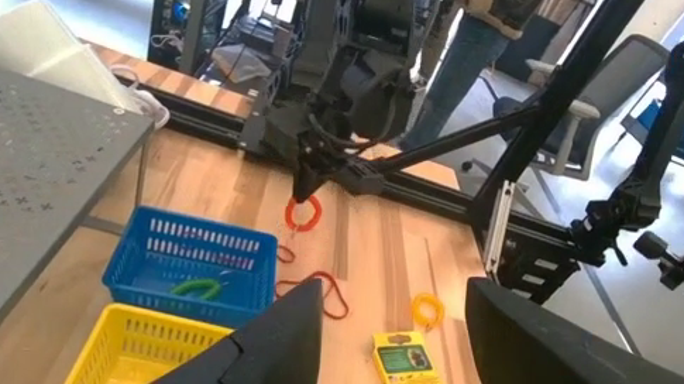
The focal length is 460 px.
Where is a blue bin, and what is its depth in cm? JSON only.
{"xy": [178, 247], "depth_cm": 50.3}
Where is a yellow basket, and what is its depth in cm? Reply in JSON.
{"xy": [144, 340], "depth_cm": 39.9}
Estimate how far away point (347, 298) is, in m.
0.570
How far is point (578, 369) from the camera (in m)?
0.064
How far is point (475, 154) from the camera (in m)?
2.919
